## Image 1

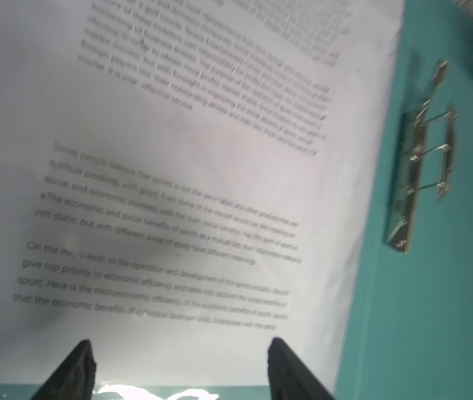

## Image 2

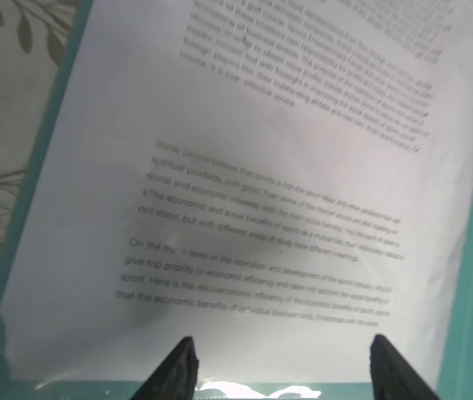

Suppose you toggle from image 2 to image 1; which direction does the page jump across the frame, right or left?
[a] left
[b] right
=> [a]
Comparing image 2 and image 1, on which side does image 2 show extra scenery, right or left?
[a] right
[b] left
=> [b]
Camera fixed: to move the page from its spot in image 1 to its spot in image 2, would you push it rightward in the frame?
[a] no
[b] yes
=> [b]
